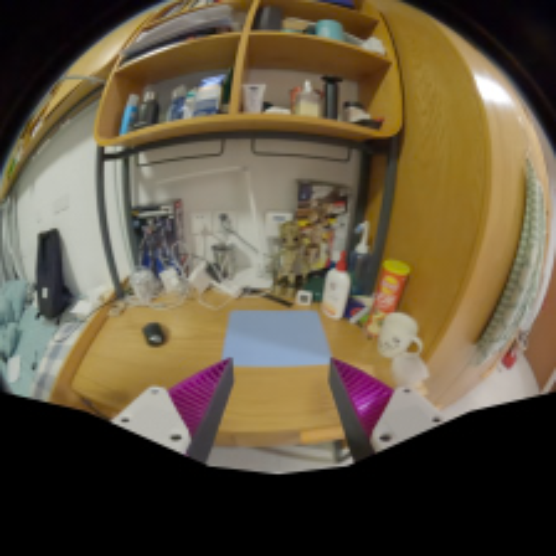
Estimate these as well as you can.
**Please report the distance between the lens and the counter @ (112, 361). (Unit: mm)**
Roughly 417 mm

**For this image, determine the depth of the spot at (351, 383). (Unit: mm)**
Roughly 114 mm

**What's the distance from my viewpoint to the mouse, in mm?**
Roughly 490 mm

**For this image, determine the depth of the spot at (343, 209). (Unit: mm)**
Roughly 704 mm

